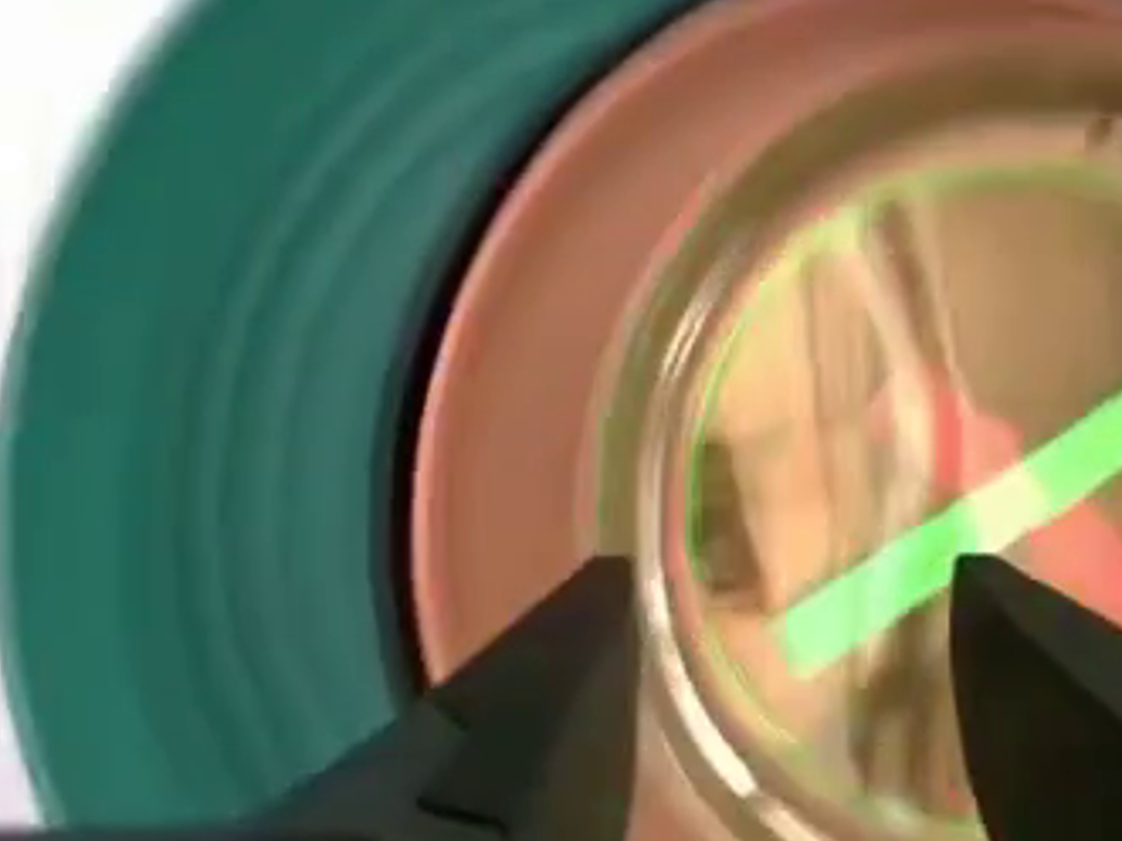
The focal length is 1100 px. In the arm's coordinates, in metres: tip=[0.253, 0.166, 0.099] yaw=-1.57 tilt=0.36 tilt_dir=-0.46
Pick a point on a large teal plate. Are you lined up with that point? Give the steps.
Large teal plate: at (340, 103)
Spot straight below the gripper: (691, 525)
Offset right in the image ≈ -0.061 m
Offset up in the image ≈ 0.074 m
Image right, in the arm's axes = (cos(yaw), sin(yaw)) = (cos(-1.57), sin(-1.57)) = (0.001, -1.000)
Image up, in the arm's axes = (-sin(yaw), cos(yaw)) = (1.000, 0.001)
Move = offset right × image right + offset up × image up = -0.061 × (0.001, -1.000) + 0.074 × (1.000, 0.001) = (0.074, 0.061) m
Goal = tip + move = (0.253, 0.166) + (0.074, 0.061) = (0.327, 0.227) m
Length of the move = √(0.074² + 0.061²) = 0.096 m
Lined up (within 0.02 m)? 0.096 ≥ 0.02, so no
